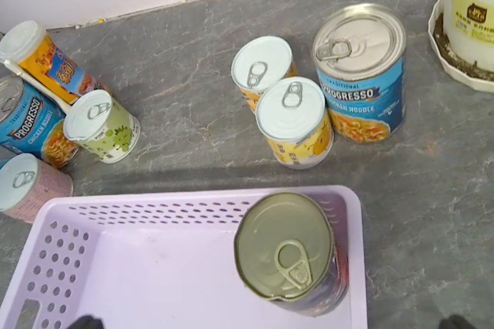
The green-labelled can @ (103, 127) is roughly 0.095 metres across.
Taking depth into account, the orange-labelled can @ (45, 60) and the green-labelled can @ (103, 127) are 0.110 metres apart.
Seen from the camera, the pink-labelled can @ (29, 186) lies at a depth of 0.429 metres.
The orange-labelled can @ (45, 60) has a depth from the camera of 0.447 metres.
